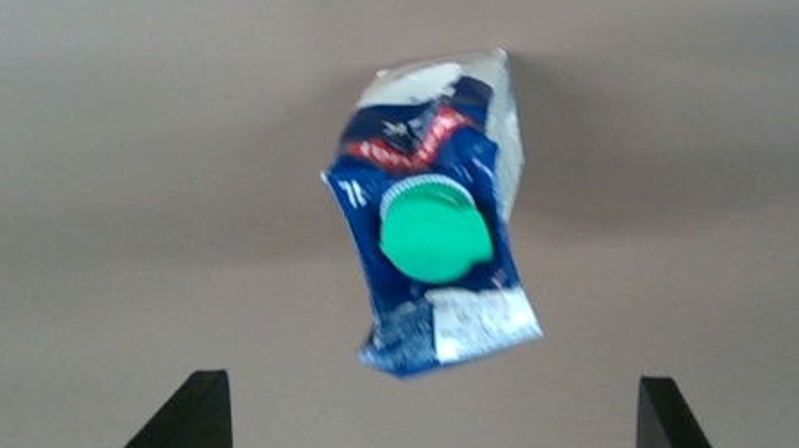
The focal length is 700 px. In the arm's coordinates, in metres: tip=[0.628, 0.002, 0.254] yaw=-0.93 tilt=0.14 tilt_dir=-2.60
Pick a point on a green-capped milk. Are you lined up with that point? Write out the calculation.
Green-capped milk: pixel (432, 235)
Where the gripper would land: (453, 276)
Offset right in the image ≈ -0.006 m
Offset up in the image ≈ 0.015 m
Image right, in the arm's axes = (cos(yaw), sin(yaw)) = (cos(-0.93), sin(-0.93)) = (0.598, -0.802)
Image up, in the arm's axes = (-sin(yaw), cos(yaw)) = (0.802, 0.598)
Move = offset right × image right + offset up × image up = -0.006 × (0.598, -0.802) + 0.015 × (0.802, 0.598) = (0.008, 0.014) m
New position = tip + move = (0.628, 0.002) + (0.008, 0.014) = (0.636, 0.016) m
Length of the move = √(0.008² + 0.014²) = 0.016 m
Lined up (within 0.02 m)? 0.016 < 0.02, so yes
